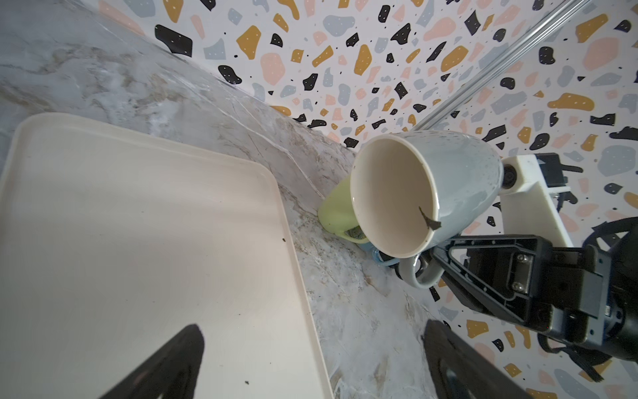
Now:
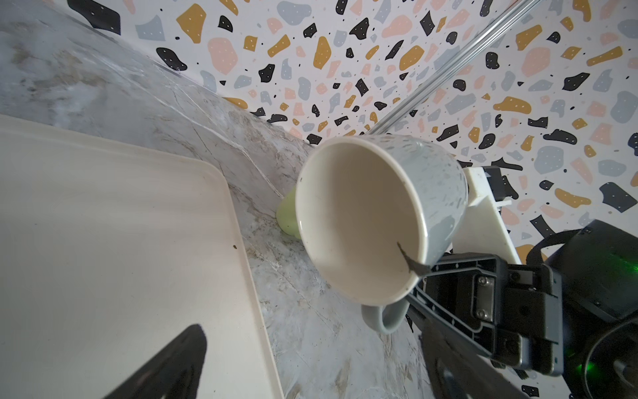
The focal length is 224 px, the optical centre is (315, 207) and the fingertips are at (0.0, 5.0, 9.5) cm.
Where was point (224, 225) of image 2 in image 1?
[274, 220]
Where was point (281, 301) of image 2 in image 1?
[323, 293]
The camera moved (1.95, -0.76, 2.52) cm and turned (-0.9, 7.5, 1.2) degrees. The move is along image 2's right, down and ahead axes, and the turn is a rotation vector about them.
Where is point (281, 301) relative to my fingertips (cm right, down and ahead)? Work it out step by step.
Match in image 1: (323, 293)
Lens distortion: small, but non-square pixels can throw off triangulation
Estimated depth: about 32.1 cm
Right of the camera: about -4.9 cm
Down from the camera: about 12.6 cm
From the fingertips = (right, down, depth) - fingertips = (-4.9, 12.6, 32.1) - (0.0, 5.0, 9.5) = (-4.9, 7.6, 22.6) cm
Between the fingers? no
